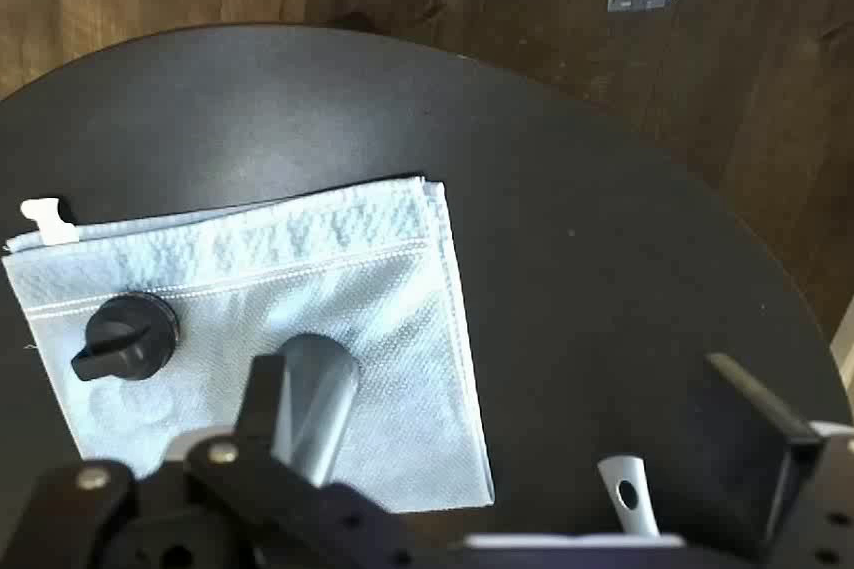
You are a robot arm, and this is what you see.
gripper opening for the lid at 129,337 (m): 0.073
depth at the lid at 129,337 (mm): 578
